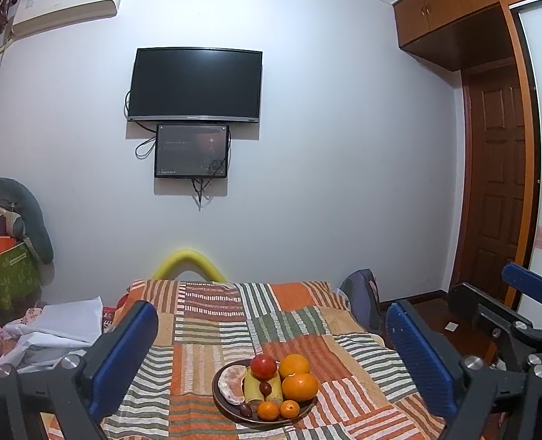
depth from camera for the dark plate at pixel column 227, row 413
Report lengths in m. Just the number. 0.40
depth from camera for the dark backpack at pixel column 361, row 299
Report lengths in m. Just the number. 1.59
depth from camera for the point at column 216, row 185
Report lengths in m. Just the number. 1.52
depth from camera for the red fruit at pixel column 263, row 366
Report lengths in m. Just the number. 0.46
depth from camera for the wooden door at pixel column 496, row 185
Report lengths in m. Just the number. 1.57
